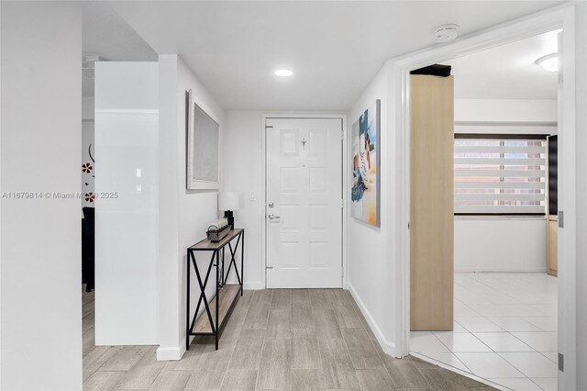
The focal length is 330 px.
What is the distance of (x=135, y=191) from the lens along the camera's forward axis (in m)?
2.65

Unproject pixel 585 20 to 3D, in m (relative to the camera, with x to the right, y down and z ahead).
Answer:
(1.48, -0.88, 1.65)

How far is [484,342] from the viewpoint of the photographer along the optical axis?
2752mm

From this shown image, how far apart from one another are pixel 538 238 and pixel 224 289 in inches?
191

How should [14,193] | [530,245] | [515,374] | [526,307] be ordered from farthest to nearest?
[530,245]
[526,307]
[515,374]
[14,193]

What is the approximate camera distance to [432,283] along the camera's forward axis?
294cm

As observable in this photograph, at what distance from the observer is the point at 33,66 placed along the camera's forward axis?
4.77ft

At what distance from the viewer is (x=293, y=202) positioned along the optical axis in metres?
4.36

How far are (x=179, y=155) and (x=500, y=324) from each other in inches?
131

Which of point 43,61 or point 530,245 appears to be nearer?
point 43,61

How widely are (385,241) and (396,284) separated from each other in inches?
13.5

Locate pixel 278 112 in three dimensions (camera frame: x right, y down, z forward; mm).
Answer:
(-200, -1096, 4312)

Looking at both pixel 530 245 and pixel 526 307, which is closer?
pixel 526 307

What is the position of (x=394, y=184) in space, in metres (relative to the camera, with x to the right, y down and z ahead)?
(0.79, -0.08, 2.54)

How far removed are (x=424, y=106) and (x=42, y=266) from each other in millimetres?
2944

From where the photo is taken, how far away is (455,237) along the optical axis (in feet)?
16.8

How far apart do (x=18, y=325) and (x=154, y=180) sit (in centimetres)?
145

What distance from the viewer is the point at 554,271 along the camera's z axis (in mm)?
4906

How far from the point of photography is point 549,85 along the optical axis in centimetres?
416

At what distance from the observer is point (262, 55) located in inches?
99.0

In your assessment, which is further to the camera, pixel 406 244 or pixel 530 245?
pixel 530 245

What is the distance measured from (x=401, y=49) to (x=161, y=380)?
2.87 meters

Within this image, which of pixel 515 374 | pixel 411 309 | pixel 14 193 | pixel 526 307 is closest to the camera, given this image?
pixel 14 193
